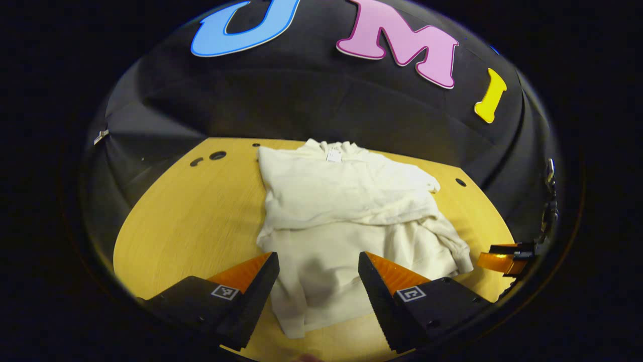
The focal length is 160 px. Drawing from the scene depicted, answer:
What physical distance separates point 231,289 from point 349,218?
204mm

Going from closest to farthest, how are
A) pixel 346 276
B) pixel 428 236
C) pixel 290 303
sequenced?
pixel 290 303, pixel 346 276, pixel 428 236

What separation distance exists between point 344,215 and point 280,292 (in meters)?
0.160

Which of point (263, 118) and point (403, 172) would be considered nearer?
point (403, 172)

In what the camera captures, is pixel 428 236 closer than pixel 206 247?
No

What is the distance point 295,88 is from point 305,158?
0.703ft

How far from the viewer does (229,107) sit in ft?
1.257

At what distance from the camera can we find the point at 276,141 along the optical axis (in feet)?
1.651

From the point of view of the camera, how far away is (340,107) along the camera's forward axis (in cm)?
39.0

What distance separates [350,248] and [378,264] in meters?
0.102

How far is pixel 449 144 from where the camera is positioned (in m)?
0.432

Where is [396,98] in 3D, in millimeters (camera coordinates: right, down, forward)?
(204, -264, 338)

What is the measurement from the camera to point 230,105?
1.228ft

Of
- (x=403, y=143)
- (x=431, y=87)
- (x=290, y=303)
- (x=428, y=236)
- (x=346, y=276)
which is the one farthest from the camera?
(x=403, y=143)

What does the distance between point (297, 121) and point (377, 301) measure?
1.609ft

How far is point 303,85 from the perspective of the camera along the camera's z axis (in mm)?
334

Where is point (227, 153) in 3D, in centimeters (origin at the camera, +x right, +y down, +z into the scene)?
(-28.0, -10.8, 41.8)

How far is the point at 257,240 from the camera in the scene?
21.3 cm

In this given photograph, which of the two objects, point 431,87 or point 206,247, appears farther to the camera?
point 431,87

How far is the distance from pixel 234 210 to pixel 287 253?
13.6 centimetres

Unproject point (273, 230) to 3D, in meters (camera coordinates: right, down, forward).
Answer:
(-0.070, 0.077, 0.223)

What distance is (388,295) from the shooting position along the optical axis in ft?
0.224

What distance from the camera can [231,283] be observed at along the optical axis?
74 mm
